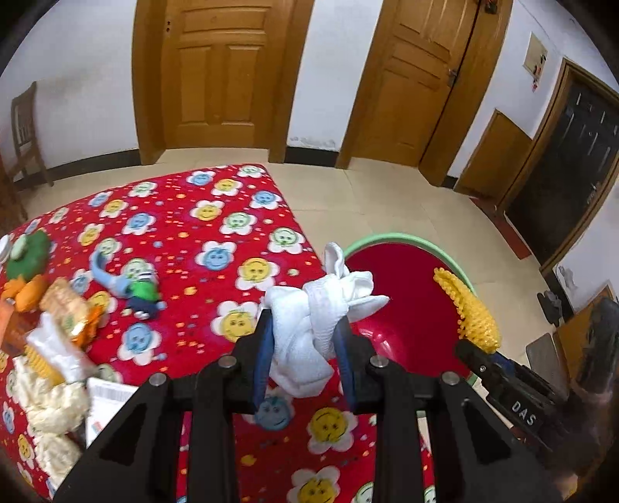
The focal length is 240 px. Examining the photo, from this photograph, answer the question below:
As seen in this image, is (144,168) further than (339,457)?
Yes

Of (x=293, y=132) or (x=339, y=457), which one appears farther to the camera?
(x=293, y=132)

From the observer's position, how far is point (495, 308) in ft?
3.258

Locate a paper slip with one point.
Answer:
[108,402]

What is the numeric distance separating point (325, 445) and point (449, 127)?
2094 mm

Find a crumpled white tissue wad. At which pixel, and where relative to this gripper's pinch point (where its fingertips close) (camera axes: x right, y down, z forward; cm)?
(309, 317), offset (0.1, -0.6, -2.0)

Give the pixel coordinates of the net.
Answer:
[469, 309]

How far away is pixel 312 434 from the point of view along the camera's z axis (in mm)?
132

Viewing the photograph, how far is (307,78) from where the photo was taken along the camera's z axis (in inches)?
40.99

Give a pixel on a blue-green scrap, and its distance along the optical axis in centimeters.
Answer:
[135, 286], 16.2 centimeters

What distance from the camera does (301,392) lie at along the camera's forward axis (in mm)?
109

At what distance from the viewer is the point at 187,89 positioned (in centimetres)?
109.9

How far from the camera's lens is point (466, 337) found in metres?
0.163

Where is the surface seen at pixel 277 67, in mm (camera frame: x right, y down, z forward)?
(-177, -1141, 1105)

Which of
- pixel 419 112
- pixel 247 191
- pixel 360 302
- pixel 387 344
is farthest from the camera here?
pixel 419 112

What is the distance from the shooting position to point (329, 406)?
0.148 m

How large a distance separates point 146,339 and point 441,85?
2.136m

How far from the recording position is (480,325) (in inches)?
6.11

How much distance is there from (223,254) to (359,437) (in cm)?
20.0

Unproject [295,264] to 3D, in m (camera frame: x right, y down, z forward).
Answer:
(-0.011, 0.008, 0.228)

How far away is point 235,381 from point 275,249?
175 mm
